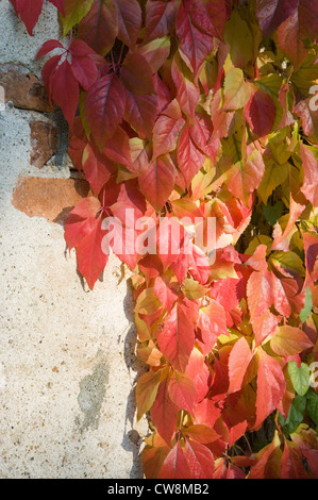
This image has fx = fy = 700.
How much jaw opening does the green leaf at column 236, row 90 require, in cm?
roughly 4.0 centimeters
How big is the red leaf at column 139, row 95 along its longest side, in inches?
roughly 4.6 inches
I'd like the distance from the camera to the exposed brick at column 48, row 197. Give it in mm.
roughly 1047 millimeters
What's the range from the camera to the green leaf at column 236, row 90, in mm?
roughly 1049 millimeters
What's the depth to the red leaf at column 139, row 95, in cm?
roughly 97.8 centimeters
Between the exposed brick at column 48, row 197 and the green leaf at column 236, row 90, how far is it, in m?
roughly 0.322 meters
